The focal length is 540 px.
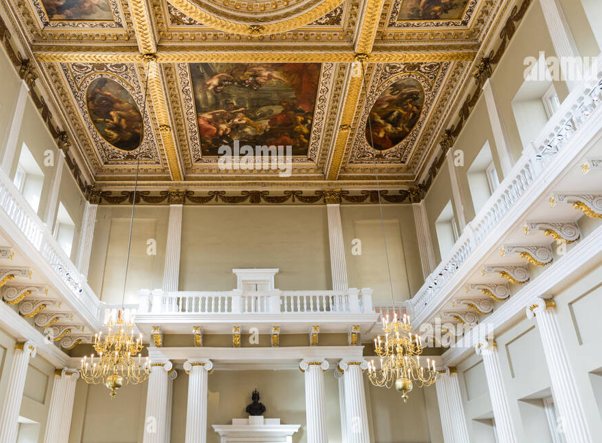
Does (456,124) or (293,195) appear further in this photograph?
(293,195)

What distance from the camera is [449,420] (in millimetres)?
13474

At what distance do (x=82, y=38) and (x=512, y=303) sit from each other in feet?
33.5

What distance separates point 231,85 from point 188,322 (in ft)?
18.9

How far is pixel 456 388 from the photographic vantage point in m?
13.7

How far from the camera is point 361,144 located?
15308 mm

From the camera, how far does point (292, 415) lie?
549 inches

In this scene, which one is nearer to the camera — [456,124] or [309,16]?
[309,16]

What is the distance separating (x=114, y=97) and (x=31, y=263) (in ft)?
16.8

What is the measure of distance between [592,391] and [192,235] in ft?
34.1

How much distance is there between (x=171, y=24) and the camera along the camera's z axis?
10941 millimetres

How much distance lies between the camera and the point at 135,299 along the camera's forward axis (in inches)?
568

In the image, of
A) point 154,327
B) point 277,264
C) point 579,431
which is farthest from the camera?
point 277,264

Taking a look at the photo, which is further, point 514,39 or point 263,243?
point 263,243

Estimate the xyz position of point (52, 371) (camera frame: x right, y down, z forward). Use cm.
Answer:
(-611, 368, 1291)

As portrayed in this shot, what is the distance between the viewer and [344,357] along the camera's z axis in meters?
13.2

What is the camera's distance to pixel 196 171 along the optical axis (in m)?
15.7

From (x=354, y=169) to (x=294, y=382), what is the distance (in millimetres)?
6283

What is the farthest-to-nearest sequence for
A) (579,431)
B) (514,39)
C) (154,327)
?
(154,327) > (514,39) > (579,431)

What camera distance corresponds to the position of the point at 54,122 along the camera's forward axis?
40.9ft

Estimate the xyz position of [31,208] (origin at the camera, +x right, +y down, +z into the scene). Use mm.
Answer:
(-5226, -253, 10007)

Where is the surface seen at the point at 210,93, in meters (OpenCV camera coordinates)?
(-2.25, -3.17, 12.95)

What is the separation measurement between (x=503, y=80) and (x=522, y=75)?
809mm
